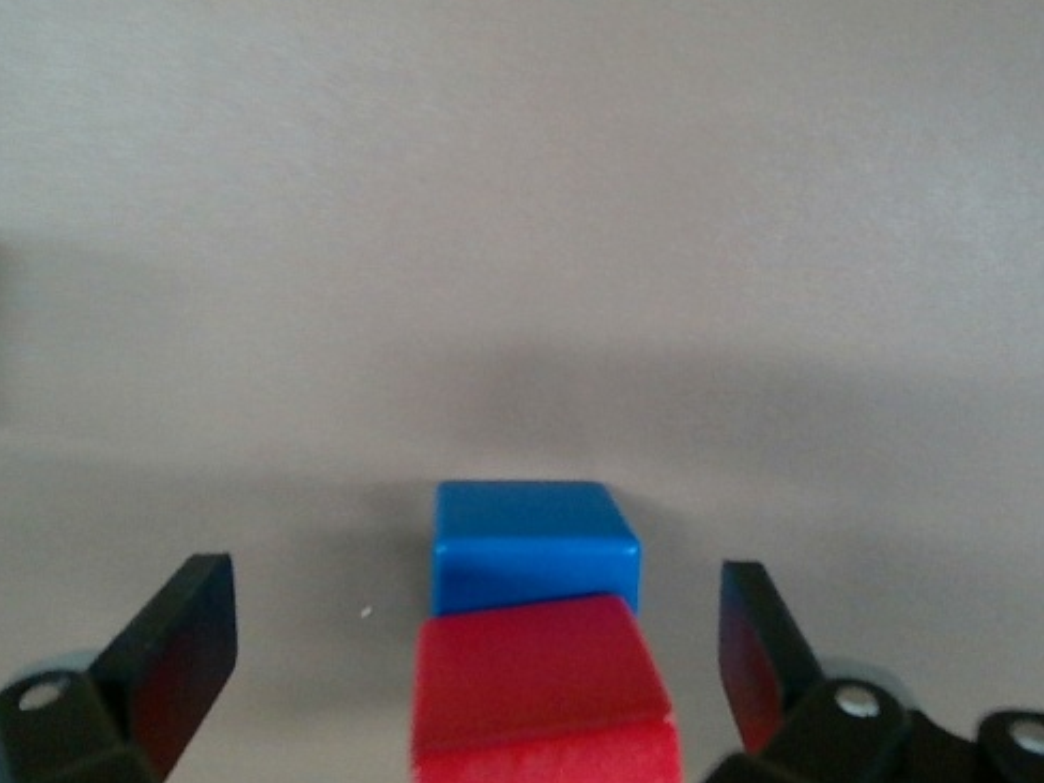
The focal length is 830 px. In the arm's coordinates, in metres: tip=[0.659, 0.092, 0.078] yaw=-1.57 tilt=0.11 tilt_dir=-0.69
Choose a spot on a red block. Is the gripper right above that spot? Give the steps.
Red block: at (538, 689)
Where the gripper would land: (482, 508)
Offset right in the picture ≈ 0.010 m
Offset up in the picture ≈ -0.022 m
Picture right, in the arm's axes = (cos(yaw), sin(yaw)) = (cos(-1.57), sin(-1.57)) = (0.001, -1.000)
Picture up, in the arm's axes = (-sin(yaw), cos(yaw)) = (1.000, 0.001)
Move = offset right × picture right + offset up × picture up = 0.010 × (0.001, -1.000) + (-0.022) × (1.000, 0.001) = (-0.022, -0.010) m
Target = tip + move = (0.659, 0.092) + (-0.022, -0.010) = (0.637, 0.082) m
Distance to move = √((-0.022)² + (-0.010)²) = 0.024 m
Lined up (within 0.02 m)? 0.024 ≥ 0.02, so no
